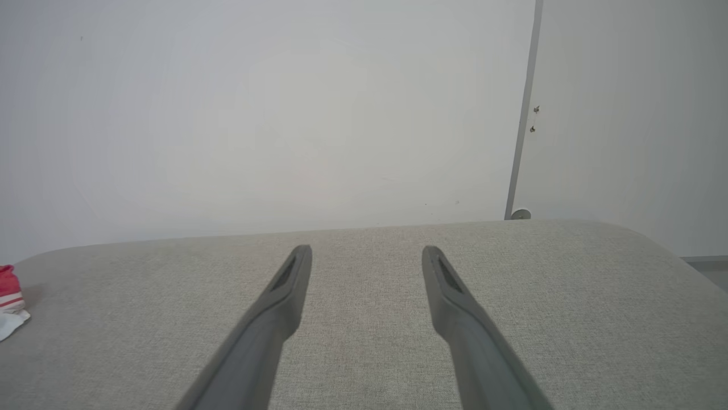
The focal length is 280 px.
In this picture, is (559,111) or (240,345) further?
(559,111)

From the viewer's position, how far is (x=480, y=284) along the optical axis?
0.30 m

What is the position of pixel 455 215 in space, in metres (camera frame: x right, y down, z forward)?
(0.200, 0.024, 0.604)

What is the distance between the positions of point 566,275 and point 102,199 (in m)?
0.86

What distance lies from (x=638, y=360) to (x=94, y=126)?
0.86m

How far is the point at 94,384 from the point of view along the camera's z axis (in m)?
0.24

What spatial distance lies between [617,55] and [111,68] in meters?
0.91

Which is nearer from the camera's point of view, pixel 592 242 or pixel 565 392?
pixel 565 392

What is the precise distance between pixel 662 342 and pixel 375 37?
1.682ft

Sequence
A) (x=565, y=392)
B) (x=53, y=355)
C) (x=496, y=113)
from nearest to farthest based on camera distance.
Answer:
(x=565, y=392) → (x=53, y=355) → (x=496, y=113)

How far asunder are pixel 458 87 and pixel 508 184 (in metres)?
0.23

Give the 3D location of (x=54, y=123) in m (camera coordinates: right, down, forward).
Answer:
(-0.618, -0.162, 0.533)

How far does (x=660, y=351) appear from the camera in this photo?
0.689 feet

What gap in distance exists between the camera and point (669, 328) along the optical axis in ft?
0.74

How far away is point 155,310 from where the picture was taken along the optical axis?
0.31m

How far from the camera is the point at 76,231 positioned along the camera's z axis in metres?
0.65

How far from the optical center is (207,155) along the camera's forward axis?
55.9 cm

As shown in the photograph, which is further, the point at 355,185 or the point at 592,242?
the point at 355,185

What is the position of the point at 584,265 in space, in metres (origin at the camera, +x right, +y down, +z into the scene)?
(0.252, 0.070, 0.311)

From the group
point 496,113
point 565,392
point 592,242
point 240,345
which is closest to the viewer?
point 240,345

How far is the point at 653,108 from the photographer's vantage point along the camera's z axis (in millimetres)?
510

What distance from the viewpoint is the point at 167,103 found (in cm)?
51.5

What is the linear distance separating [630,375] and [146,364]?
1.322ft
